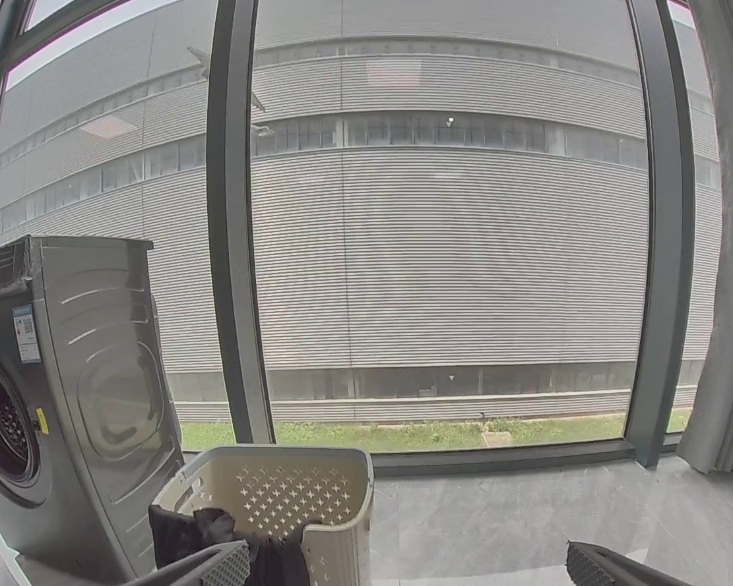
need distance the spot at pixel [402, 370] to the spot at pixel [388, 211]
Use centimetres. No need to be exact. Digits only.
53
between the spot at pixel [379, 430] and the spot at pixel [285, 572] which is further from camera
spot at pixel [379, 430]
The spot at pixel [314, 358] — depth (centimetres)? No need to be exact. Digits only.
115
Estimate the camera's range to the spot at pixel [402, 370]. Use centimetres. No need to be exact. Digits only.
114
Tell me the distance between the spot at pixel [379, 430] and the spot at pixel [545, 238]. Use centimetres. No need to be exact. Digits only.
89
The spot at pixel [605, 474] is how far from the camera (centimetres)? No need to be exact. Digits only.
94
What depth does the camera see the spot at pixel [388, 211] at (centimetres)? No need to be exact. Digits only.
110
